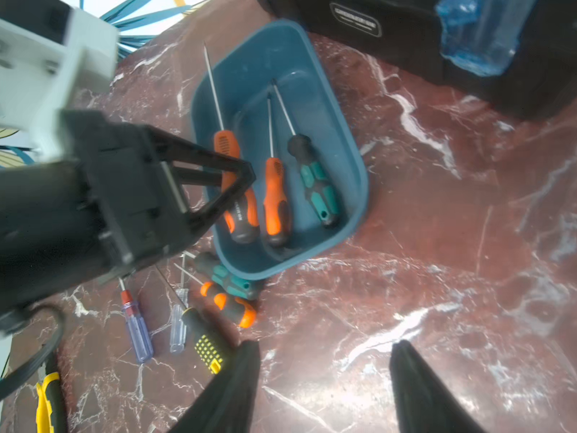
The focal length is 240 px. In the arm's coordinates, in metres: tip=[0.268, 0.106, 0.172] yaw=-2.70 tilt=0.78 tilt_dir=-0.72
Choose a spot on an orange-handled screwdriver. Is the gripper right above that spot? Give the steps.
Orange-handled screwdriver: pixel (277, 211)
Where the gripper would land: (384, 307)
Offset right in the picture ≈ -0.109 m
Offset up in the picture ≈ 0.093 m
Picture right, in the arm's axes = (cos(yaw), sin(yaw)) = (cos(-2.70), sin(-2.70)) = (-0.904, -0.427)
Picture up, in the arm's axes = (-sin(yaw), cos(yaw)) = (0.427, -0.904)
Move = offset right × picture right + offset up × picture up = -0.109 × (-0.904, -0.427) + 0.093 × (0.427, -0.904) = (0.138, -0.038) m
Goal = tip + move = (0.268, 0.106) + (0.138, -0.038) = (0.406, 0.068) m
Distance to move = √(0.138² + (-0.038)²) = 0.143 m
Lined up (within 0.02 m)? 0.143 ≥ 0.02, so no
